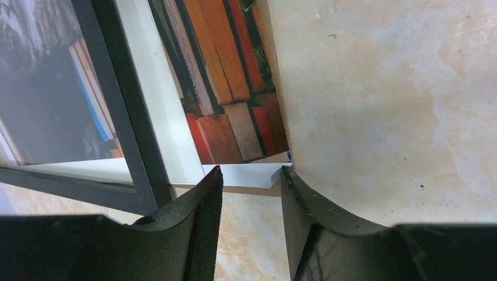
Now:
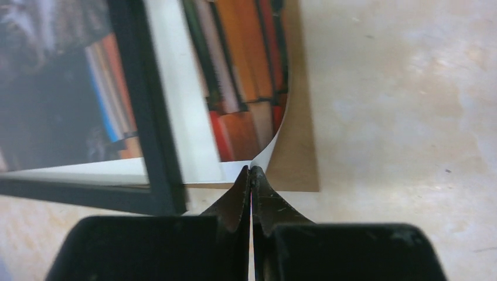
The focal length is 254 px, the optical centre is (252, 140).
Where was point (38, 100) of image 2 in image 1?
[38, 98]
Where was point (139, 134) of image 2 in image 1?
[118, 135]
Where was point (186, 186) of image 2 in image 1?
[172, 186]
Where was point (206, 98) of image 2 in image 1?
[180, 99]
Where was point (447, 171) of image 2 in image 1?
[421, 186]
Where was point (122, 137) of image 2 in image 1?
[112, 137]
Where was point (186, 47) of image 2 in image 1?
[154, 48]
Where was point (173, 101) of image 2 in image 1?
[149, 102]
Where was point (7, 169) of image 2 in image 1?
[24, 163]
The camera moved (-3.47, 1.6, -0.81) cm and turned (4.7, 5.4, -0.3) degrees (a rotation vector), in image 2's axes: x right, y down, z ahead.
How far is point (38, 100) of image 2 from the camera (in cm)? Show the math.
Same point in image 1: (38, 98)
Lens distortion: small
Corrected for the turn = (38, 98) rotated by (-4.7, -5.4, 0.3) degrees = (-4, 115)
Shift in x = -4 - 38 = -42 px
Pixels from centre = -4 - 252 = -256 px
Depth = (focal length * move right - pixels from centre * move ahead) / shift = (254 * (-3.47) - (-256) * (-0.81)) / (-42) = (-881.38 - 207.36) / (-42) = -1088.74 / (-42) = 25.9 cm
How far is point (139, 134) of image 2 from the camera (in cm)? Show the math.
Same point in image 1: (118, 135)
Lens distortion: small
Corrected for the turn = (118, 135) rotated by (-4.7, -5.4, 0.3) degrees = (85, 155)
Shift in x = 85 - 139 = -54 px
Pixels from centre = 85 - 252 = -167 px
Depth = (focal length * move right - pixels from centre * move ahead) / shift = (254 * (-3.47) - (-167) * (-0.81)) / (-54) = (-881.38 - 135.27) / (-54) = -1016.65 / (-54) = 18.8 cm
